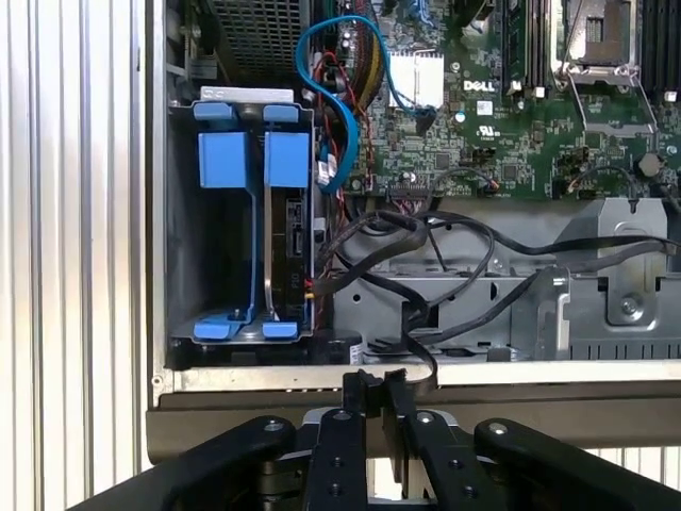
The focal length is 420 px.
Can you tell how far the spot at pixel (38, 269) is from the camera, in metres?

~0.333 metres

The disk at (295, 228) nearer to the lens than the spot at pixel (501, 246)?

Yes

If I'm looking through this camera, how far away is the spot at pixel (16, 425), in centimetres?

~33.3 centimetres

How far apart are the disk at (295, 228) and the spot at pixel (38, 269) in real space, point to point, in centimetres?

~25.3 centimetres

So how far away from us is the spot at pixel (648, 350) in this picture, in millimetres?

~277 millimetres

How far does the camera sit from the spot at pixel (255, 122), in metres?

~0.210 metres

